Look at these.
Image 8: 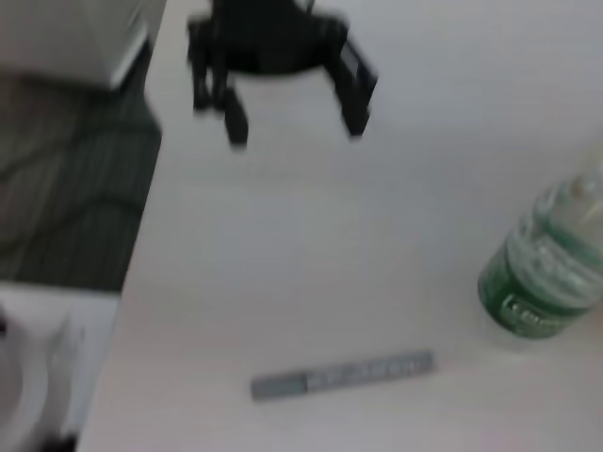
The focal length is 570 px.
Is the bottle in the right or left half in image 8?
Right.
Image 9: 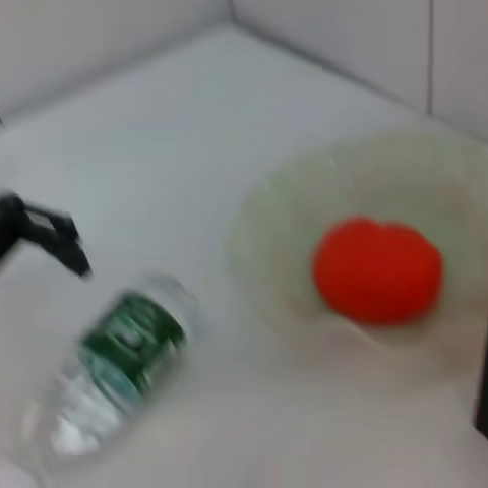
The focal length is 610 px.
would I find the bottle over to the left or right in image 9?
Left.
